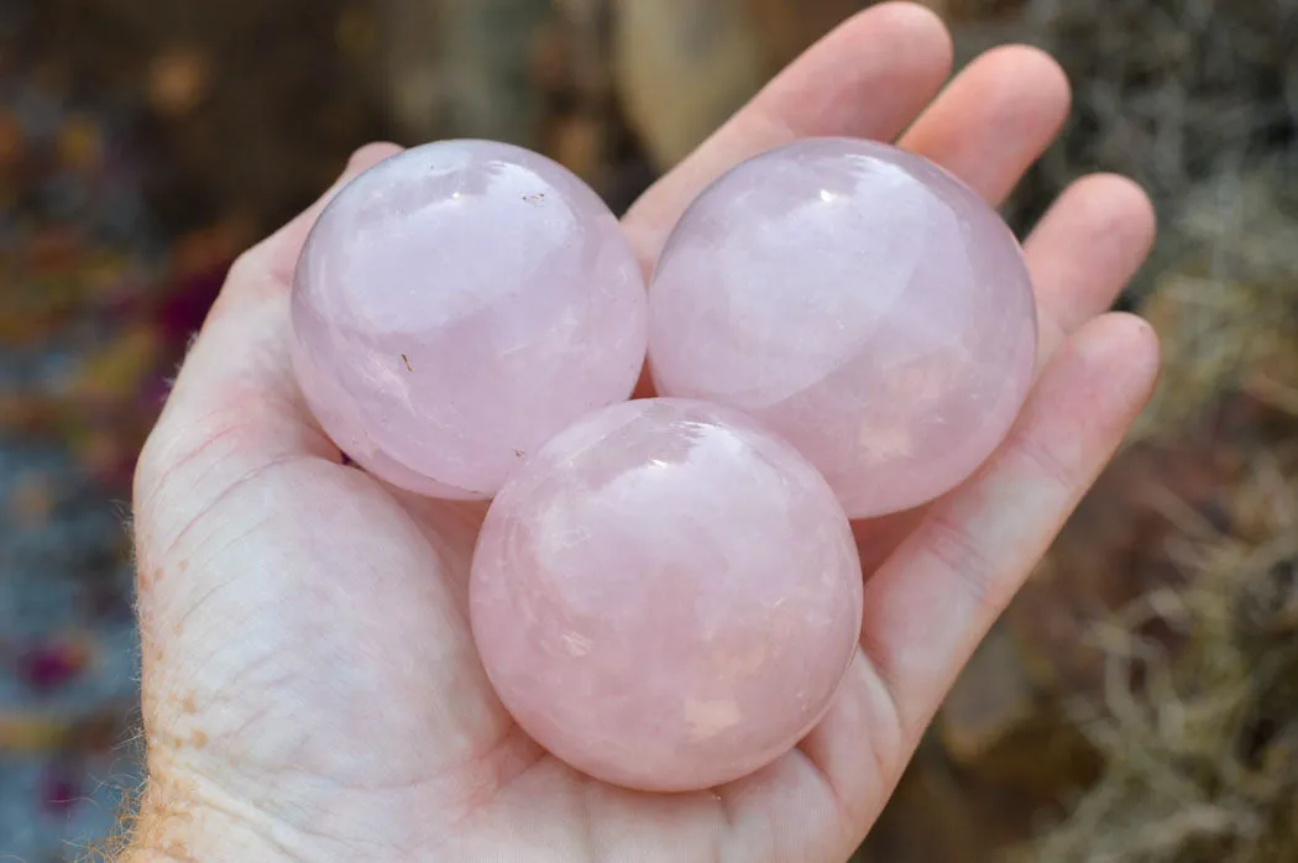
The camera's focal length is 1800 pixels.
**Question:** Distance from camera to the small rose quartz sphere at column 665, row 597: does it exceed 10 cm?
**Answer:** Yes

**Question:** Need depth of point column 812, row 432 from the camera. Roughly is fine.
**Answer:** 27 cm

**Question:** How far into the scene is point column 246, row 369, counting from the camera? Roughly is fine.
**Answer:** 29 cm

